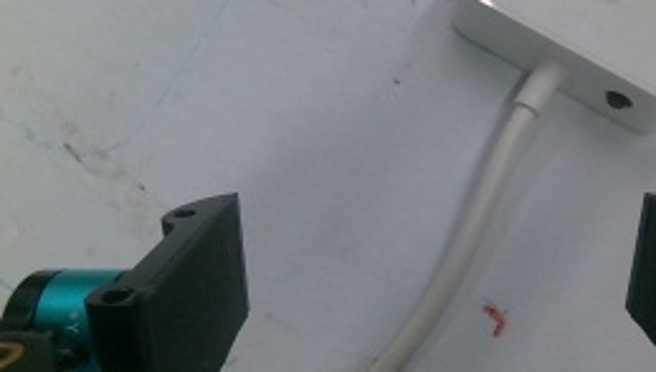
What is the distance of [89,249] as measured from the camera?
0.22 meters

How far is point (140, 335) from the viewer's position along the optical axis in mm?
74

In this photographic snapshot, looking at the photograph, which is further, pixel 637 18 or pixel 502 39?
pixel 502 39

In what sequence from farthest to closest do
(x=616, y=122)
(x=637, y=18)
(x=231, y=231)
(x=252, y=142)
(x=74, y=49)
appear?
(x=74, y=49), (x=252, y=142), (x=616, y=122), (x=637, y=18), (x=231, y=231)

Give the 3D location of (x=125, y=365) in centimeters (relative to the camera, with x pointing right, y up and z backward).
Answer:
(-2.7, -2.4, -7.5)

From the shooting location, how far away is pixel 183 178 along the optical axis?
0.710 feet

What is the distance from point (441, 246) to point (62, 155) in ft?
0.50

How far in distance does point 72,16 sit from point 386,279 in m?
0.17

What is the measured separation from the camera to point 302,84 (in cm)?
21.3

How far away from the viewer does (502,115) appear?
0.20m

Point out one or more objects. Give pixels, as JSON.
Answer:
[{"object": "cord", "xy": [449, 261]}]

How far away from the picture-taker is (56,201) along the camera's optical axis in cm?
22.5

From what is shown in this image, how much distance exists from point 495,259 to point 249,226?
9.0cm

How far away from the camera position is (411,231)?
194 millimetres

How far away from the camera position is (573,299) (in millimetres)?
178

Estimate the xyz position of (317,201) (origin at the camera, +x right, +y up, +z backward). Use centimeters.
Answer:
(-0.3, -0.6, -20.4)

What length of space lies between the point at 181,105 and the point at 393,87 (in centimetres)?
8.3

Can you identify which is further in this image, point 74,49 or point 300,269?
point 74,49
